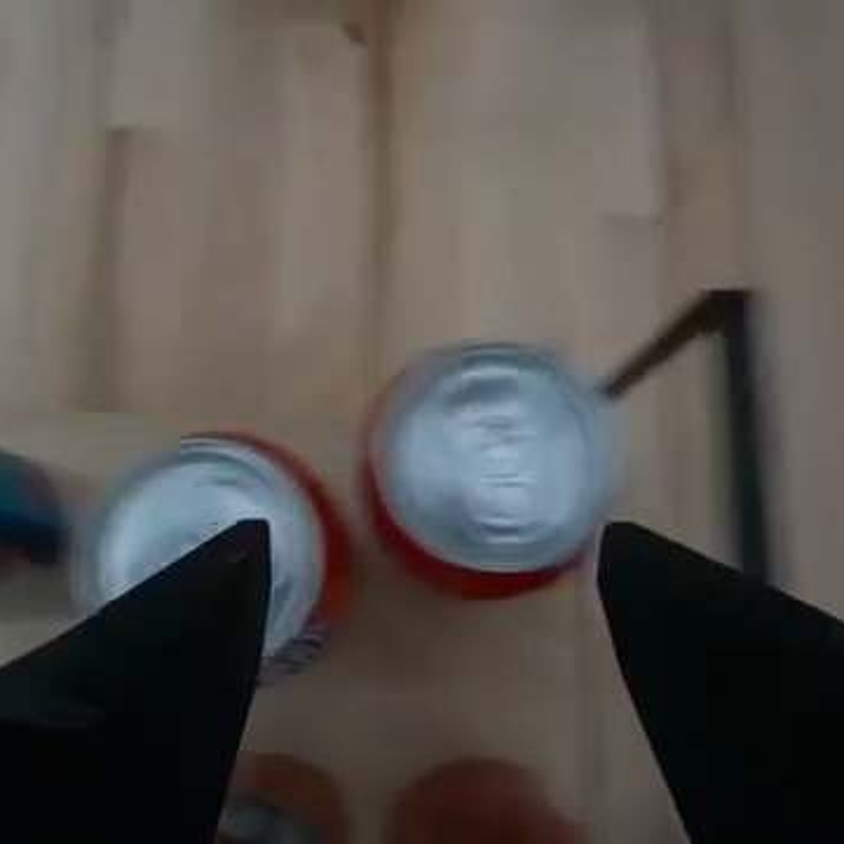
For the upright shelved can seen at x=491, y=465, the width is 5.9 cm.
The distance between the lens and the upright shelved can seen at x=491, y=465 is 17.2 cm.
